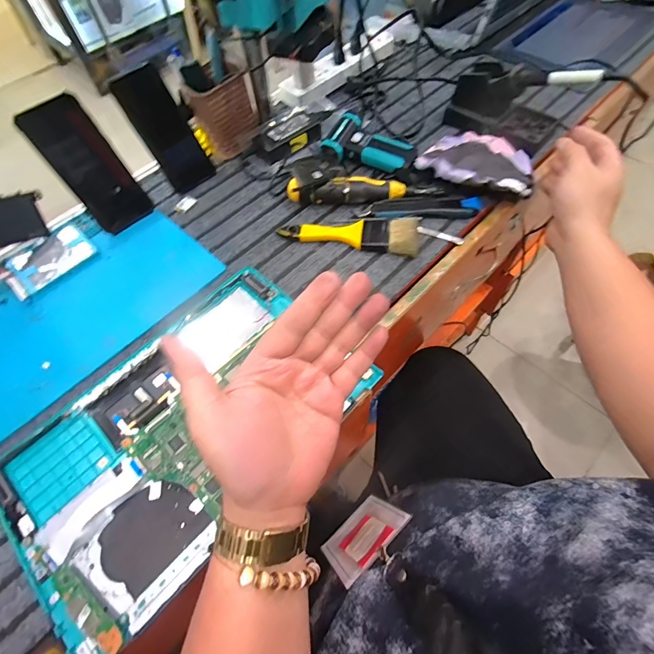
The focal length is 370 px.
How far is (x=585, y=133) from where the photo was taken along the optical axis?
451 mm

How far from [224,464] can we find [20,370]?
36.4cm

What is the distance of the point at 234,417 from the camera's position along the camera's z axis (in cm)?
23.0

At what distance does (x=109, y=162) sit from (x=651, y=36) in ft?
3.797

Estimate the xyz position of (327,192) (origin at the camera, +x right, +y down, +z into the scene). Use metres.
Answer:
(0.001, -0.190, 0.524)

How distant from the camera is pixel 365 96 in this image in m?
0.668

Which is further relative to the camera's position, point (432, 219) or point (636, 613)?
point (432, 219)

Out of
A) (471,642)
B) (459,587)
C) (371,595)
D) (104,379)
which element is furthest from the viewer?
(104,379)

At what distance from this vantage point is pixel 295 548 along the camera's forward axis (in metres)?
0.251

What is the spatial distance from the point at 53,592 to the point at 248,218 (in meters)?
0.468

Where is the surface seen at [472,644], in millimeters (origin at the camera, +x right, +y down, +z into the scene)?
(93, 203, 237)

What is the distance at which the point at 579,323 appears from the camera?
40.9cm

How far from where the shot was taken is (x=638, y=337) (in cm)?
36.5

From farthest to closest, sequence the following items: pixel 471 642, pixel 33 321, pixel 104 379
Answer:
pixel 33 321 > pixel 104 379 > pixel 471 642

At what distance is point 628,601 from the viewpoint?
20.2 centimetres

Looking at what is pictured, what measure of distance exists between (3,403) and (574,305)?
0.643 metres

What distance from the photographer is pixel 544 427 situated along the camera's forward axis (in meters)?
1.086

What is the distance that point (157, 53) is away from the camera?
2.047m

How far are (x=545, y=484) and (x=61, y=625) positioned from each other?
1.423 feet

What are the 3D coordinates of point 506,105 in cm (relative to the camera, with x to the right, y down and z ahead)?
(27.4, -33.8, 56.6)

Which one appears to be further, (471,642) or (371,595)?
(371,595)

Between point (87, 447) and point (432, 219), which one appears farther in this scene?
point (432, 219)

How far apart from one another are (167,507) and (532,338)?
132.4 centimetres
